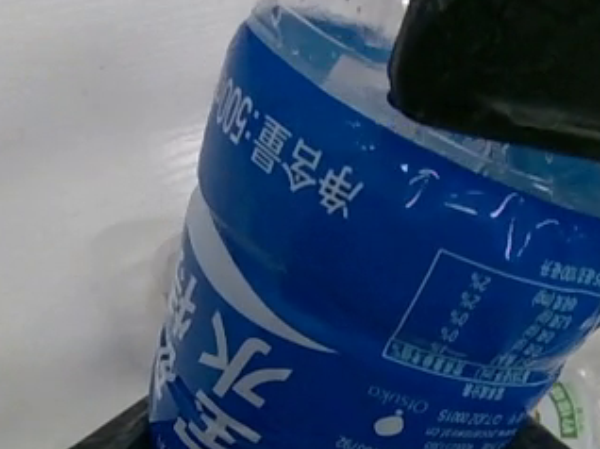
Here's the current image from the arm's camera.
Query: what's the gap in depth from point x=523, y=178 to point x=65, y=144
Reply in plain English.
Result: Behind point x=523, y=178, at a greater camera distance, sits point x=65, y=144, by 20.1 cm.
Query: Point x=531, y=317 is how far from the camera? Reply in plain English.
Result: Relative to the camera, point x=531, y=317 sits at a depth of 8.5 cm.
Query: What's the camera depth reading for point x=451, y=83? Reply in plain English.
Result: Point x=451, y=83 has a depth from the camera of 7.8 cm.
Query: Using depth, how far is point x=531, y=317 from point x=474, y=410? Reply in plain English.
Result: The direct distance between point x=531, y=317 and point x=474, y=410 works out to 1.7 cm.
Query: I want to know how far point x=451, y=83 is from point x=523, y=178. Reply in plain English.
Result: Straight-line distance, point x=451, y=83 to point x=523, y=178: 1.3 cm.
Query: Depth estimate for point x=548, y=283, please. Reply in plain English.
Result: Point x=548, y=283 lies at roughly 8.3 cm from the camera.
